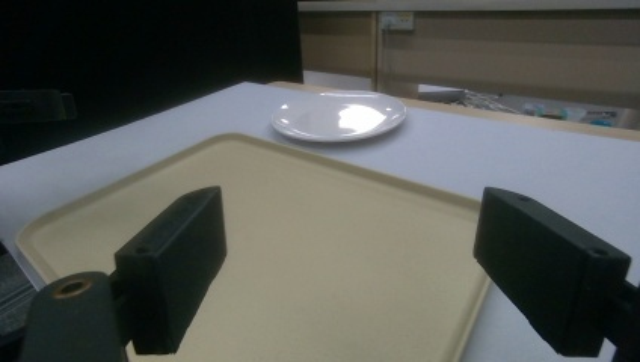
1. How far into the scene is the plate, counting from the camera in inches? Just the number. Not visible? Then just say "None".
20.9
2. In this picture, how far from the camera is the tray near (302, 219) in inches? Just the number. Not visible? Then just say "None".
12.4
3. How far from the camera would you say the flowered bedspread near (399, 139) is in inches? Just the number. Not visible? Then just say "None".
None
